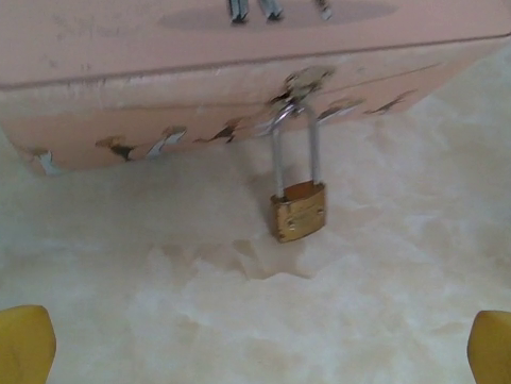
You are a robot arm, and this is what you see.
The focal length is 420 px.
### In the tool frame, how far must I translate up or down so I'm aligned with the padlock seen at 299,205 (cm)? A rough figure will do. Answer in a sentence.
For the arm to point straight at the padlock seen at 299,205, its up/down shift in the end effector's frame is 3 cm down.

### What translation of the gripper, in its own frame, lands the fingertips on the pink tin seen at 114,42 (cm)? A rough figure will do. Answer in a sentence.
Getting the fingertips onto the pink tin seen at 114,42 requires moving 5 cm left, 5 cm up and 8 cm forward.

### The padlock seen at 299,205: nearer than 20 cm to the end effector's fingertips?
Yep

